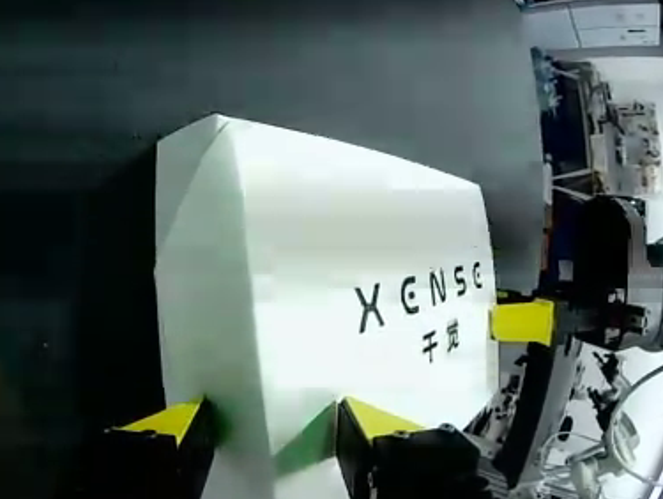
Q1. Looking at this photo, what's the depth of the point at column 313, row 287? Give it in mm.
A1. 108 mm.

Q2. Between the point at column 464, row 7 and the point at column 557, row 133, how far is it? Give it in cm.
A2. 429.0 cm.

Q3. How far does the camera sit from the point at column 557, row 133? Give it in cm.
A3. 364.5 cm.

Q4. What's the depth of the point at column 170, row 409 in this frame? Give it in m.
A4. 0.091 m.

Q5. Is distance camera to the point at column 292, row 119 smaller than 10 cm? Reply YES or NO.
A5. NO.

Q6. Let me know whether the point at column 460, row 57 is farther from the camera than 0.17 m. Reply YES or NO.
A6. YES.

